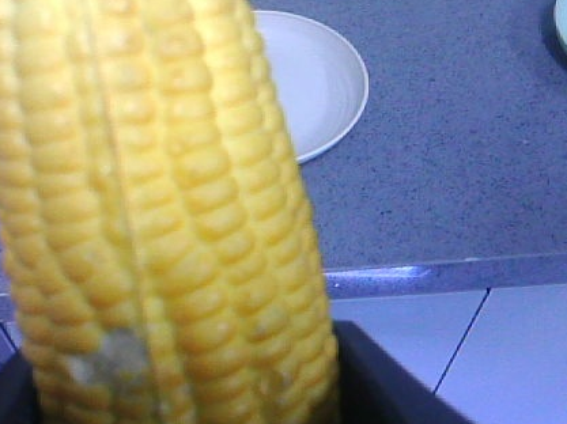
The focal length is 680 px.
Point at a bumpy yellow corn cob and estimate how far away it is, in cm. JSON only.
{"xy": [162, 264], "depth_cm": 8.7}
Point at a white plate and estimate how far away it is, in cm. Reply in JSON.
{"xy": [320, 71], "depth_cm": 63.8}
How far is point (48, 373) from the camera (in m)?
0.095
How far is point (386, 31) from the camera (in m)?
0.678
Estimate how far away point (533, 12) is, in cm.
67.7
